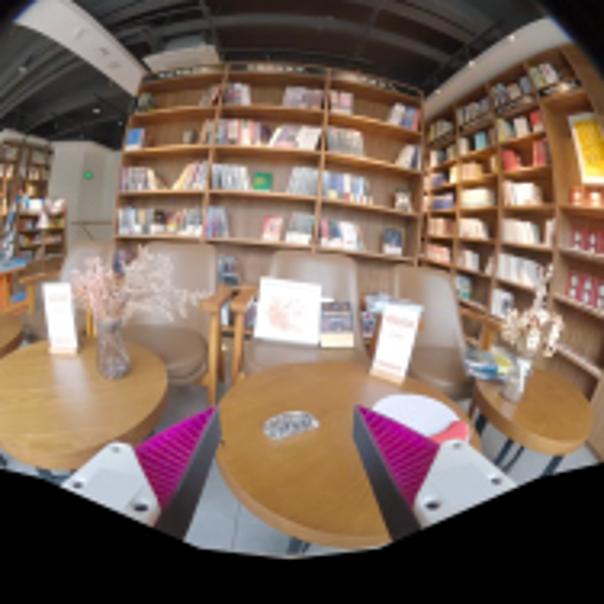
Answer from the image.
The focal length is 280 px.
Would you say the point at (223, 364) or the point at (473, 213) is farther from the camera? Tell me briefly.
The point at (473, 213), I'd say.
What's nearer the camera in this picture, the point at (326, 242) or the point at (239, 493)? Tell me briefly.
The point at (239, 493), it seems.
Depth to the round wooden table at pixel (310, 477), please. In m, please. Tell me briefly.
Around 0.41 m.
